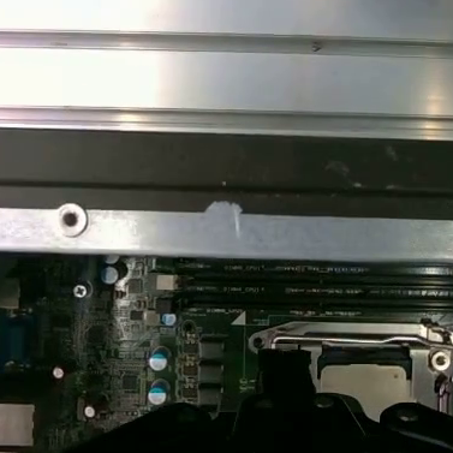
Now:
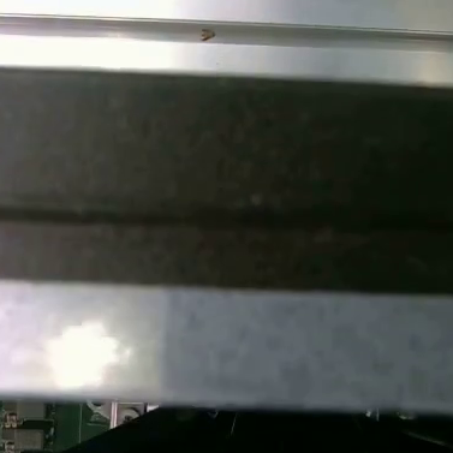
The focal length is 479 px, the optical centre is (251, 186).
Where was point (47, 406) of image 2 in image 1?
[218, 349]
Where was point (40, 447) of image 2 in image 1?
[217, 378]
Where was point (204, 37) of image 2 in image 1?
[315, 49]
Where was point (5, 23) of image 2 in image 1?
[153, 39]
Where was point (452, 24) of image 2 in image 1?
out of view
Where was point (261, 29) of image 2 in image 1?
[365, 42]
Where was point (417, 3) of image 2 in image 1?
out of view
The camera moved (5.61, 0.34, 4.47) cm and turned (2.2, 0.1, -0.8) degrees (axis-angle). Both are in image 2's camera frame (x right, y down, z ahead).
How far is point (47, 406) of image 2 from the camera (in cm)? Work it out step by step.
Match in image 1: (218, 349)
Lens distortion: small
Corrected for the turn = (218, 349) rotated by (-2.2, -0.1, 0.8) degrees = (214, 369)
Disparity in x = 214 - 47 = 167 px
Pixels from centre = 214 - 251 = -37 px
Depth = (focal length * move right - pixels from centre * move ahead) / disparity = (479 * 5.61 - (-37) * 4.47) / 167 = (2687.19 - (-165.39)) / 167 = 2852.58 / 167 = 17.1 cm
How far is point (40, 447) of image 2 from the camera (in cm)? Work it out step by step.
Match in image 1: (217, 378)
Lens distortion: small
Corrected for the turn = (217, 378) rotated by (-2.2, -0.1, 0.8) degrees = (213, 399)
Disparity in x = 213 - 40 = 173 px
Pixels from centre = 213 - 251 = -38 px
Depth = (focal length * move right - pixels from centre * move ahead) / disparity = (479 * 5.61 - (-38) * 4.47) / 173 = (2687.19 - (-169.86)) / 173 = 2857.05 / 173 = 16.5 cm
